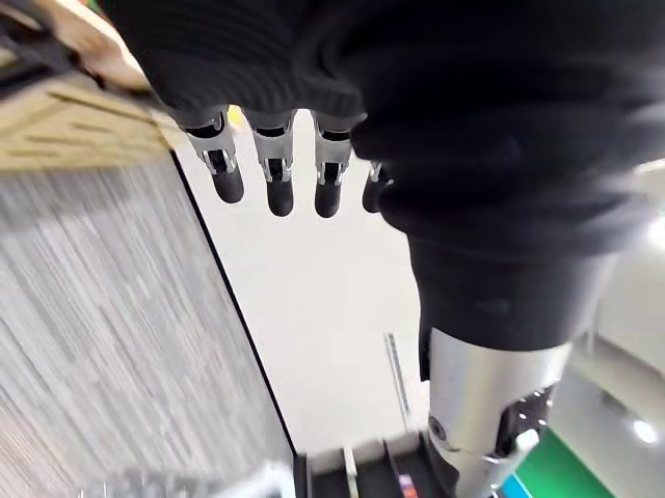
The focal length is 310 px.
The range from the camera to pixel <164, 420> is 1.13 meters.
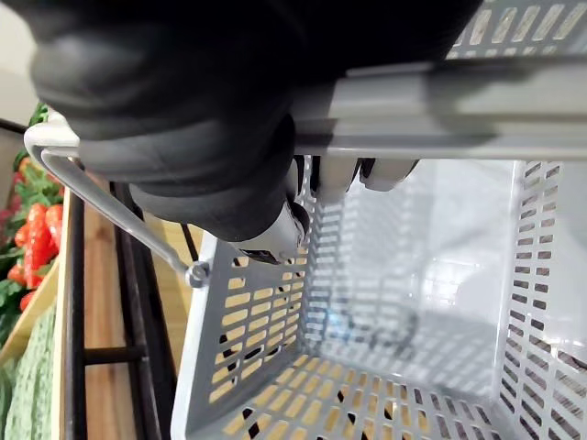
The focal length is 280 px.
The range from the camera to pixel <203, 220> is 0.07 meters.
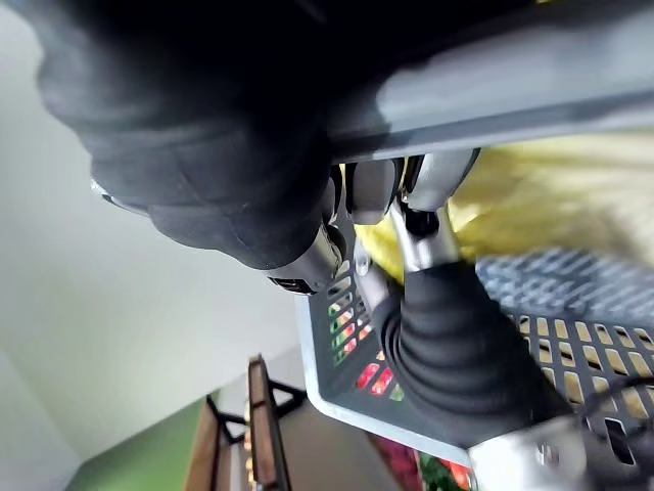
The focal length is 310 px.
The range from the camera to pixel <439, 306> is 0.15 meters.
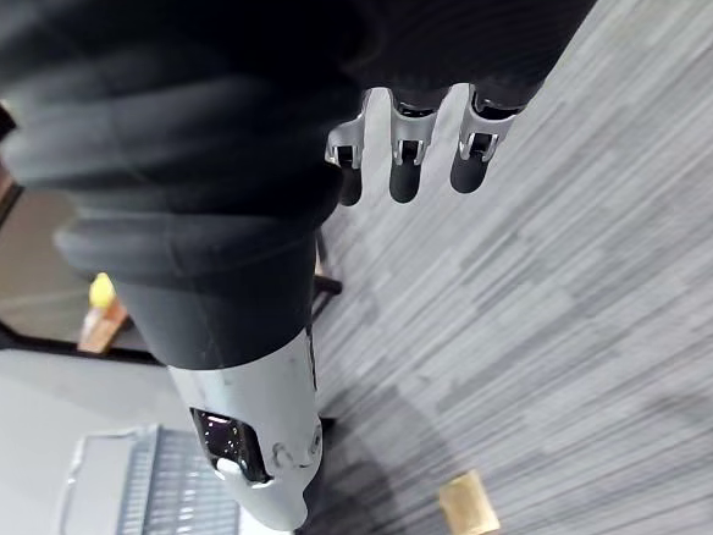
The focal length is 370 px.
The range from the camera to pixel <585, 408> is 0.62 meters.
